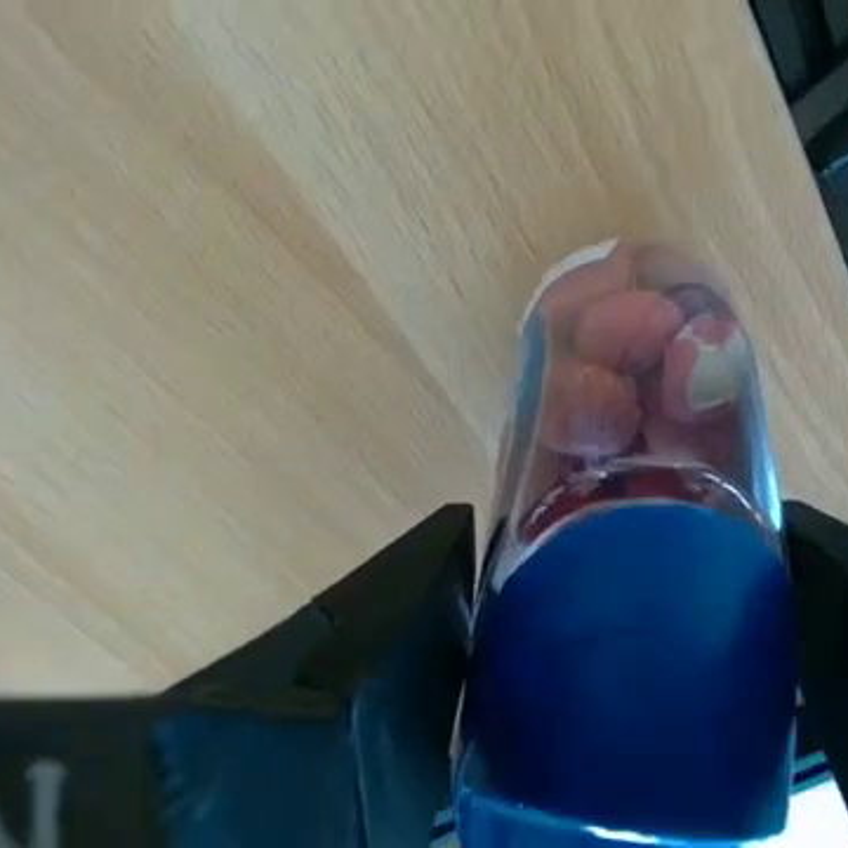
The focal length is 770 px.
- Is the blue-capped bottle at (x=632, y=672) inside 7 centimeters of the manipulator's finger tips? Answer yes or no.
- Yes
